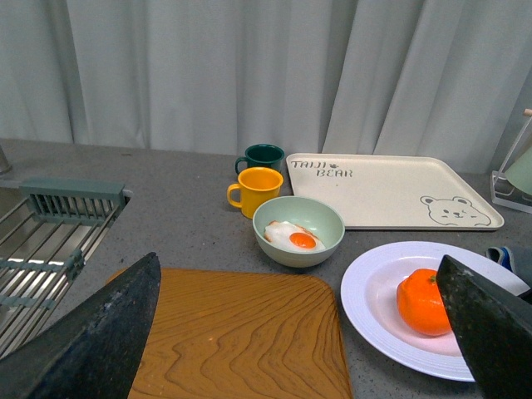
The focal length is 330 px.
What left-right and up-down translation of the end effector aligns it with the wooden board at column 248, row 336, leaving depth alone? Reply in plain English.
Shift 29 mm to the left and 246 mm down.

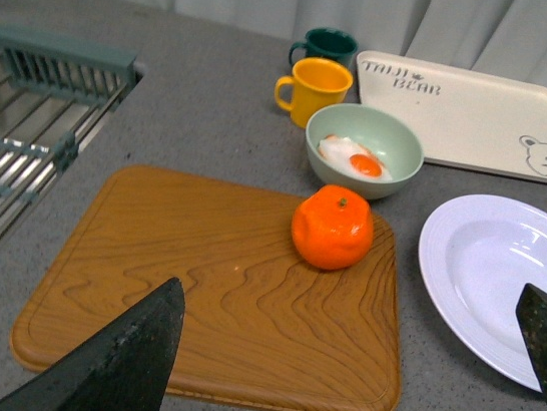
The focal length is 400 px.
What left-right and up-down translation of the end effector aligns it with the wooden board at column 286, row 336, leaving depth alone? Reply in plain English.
Shift 30 mm to the left and 173 mm down.

